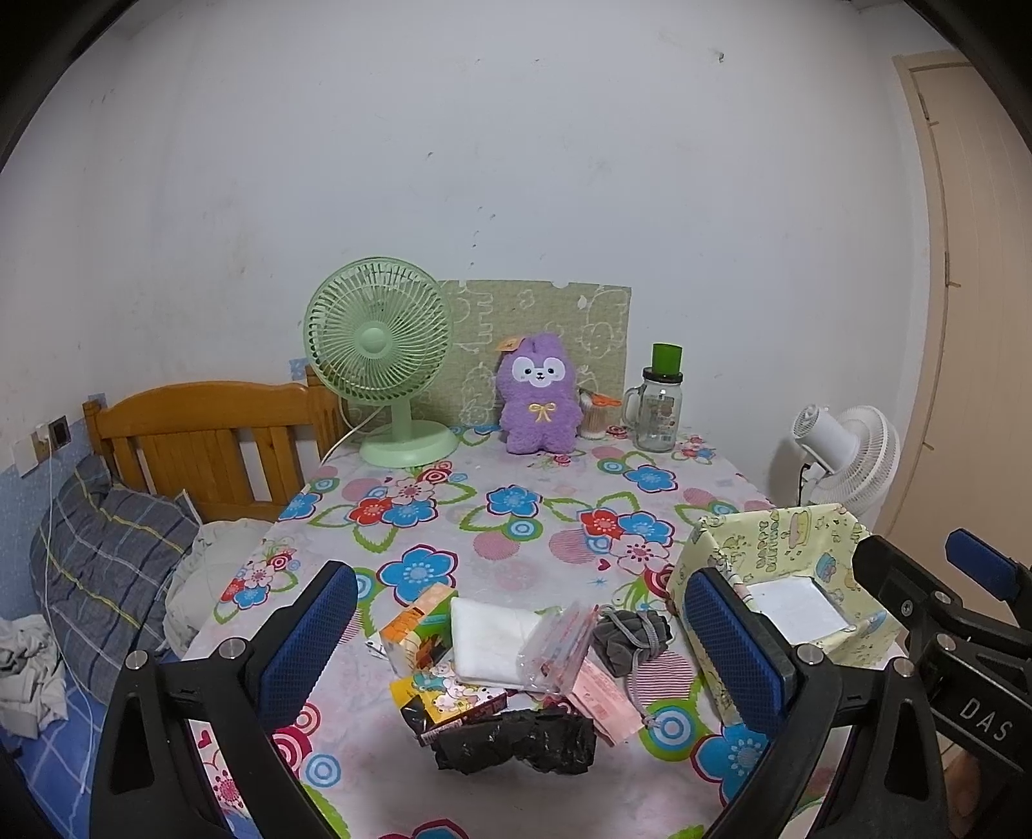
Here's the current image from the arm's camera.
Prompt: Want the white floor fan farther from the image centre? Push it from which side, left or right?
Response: Left.

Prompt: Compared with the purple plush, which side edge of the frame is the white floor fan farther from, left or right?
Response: Left.

